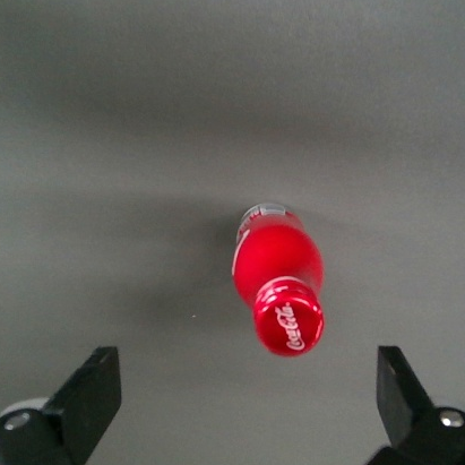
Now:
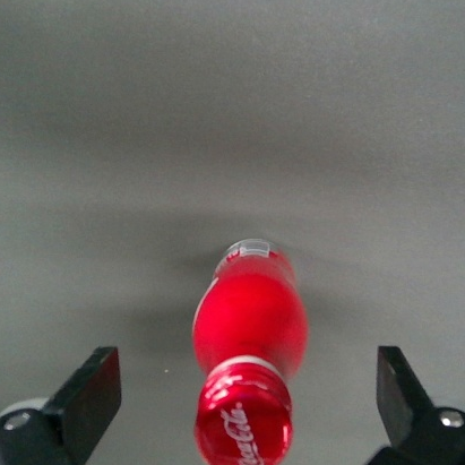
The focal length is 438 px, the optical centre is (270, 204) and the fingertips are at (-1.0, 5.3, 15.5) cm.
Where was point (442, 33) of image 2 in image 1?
[433, 25]
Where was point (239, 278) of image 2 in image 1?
[267, 230]
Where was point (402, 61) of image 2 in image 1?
[397, 50]
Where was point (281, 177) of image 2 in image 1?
[291, 150]
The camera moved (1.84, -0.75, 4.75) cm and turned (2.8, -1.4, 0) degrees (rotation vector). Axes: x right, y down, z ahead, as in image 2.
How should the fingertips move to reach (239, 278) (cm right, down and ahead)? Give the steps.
Match in image 1: (267, 230)
Lens distortion: small
With the camera's turn undone = (267, 230) rotated by (-2.8, 1.4, 0) degrees = (278, 252)
Disparity in x = 278 - 239 = 39 px
Pixels from centre = 278 - 270 = 8 px
Depth = (focal length * move right - pixels from centre * move ahead) / disparity = (438 * 1.84 - 8 * 4.75) / 39 = (805.92 - 38) / 39 = 767.92 / 39 = 19.7 cm
Right of the camera = (x - centre x) * depth / focal length = (239 - 270) * 19.7 / 438 = -1.4 cm
Down from the camera = (y - centre y) * depth / focal length = (278 - 204) * 19.7 / 438 = 3.3 cm
Offset = (right, down, depth) - fingertips = (-1.4, 3.3, 19.7) - (-1.0, 5.3, 15.5) = (-0.4, -2.0, 4.2) cm
Between the fingers? no
